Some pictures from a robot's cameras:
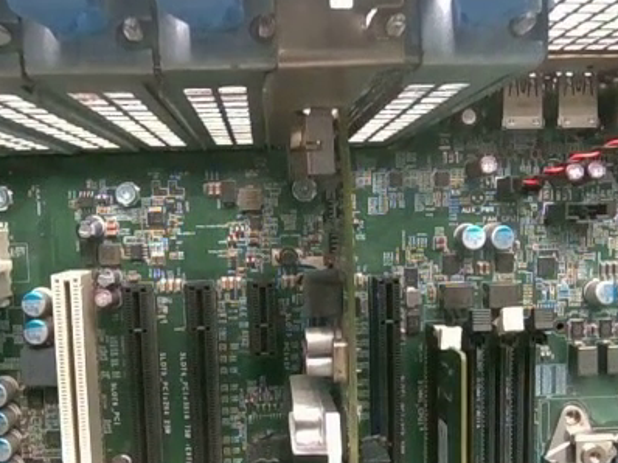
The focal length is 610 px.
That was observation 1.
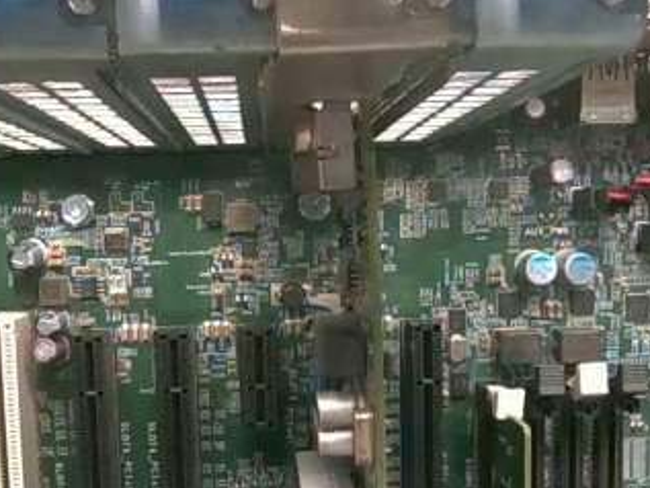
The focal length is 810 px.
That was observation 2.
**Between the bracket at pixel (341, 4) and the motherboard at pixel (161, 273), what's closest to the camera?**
the bracket

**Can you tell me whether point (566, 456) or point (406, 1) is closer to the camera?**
point (406, 1)

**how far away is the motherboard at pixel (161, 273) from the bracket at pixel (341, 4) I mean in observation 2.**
12.1 centimeters

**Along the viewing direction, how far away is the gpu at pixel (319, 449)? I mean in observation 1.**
13.1 centimeters

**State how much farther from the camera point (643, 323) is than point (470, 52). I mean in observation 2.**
11.0 centimeters

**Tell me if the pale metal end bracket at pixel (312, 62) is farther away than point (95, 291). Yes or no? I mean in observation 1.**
no

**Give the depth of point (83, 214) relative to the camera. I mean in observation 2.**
19.8 centimeters

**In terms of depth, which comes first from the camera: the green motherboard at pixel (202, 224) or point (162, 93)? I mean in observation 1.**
point (162, 93)

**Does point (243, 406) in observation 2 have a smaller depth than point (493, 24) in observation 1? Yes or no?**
no

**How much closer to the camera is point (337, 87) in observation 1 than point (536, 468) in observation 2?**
9.2 centimeters

